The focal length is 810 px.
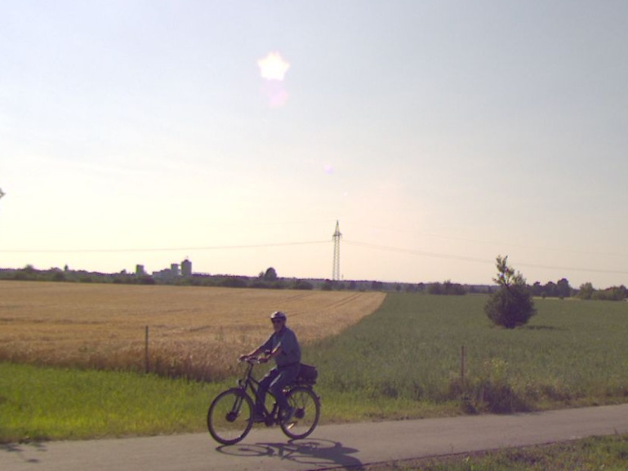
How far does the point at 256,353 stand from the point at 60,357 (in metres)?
12.0

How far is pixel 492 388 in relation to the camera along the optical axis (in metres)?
16.4

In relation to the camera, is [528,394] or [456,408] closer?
[456,408]

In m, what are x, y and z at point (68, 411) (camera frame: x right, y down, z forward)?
(-3.94, 2.79, 13.65)

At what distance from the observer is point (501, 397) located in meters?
16.2

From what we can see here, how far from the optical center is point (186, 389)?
56.9ft

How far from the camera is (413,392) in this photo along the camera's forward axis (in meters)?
17.1

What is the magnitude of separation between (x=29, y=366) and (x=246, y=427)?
12.7 meters

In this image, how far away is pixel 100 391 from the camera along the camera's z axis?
1601cm

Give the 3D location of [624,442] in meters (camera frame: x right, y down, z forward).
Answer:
(4.56, 2.92, 11.26)

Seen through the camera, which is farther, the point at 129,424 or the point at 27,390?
the point at 27,390

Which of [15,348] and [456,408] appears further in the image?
[15,348]

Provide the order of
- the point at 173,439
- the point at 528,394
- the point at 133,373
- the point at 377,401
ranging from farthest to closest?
the point at 133,373 > the point at 528,394 > the point at 377,401 > the point at 173,439

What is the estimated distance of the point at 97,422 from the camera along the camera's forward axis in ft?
40.5

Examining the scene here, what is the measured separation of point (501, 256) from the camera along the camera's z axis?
245 feet

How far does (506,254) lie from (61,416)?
65796 mm

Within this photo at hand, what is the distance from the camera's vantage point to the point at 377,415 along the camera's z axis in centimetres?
1405

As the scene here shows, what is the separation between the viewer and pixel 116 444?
33.9 ft

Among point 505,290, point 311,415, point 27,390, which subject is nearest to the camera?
point 311,415

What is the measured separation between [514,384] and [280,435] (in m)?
7.96

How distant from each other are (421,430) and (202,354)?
29.4ft

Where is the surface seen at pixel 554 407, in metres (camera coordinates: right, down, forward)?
(5.21, 3.58, 16.83)

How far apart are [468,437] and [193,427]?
159 inches
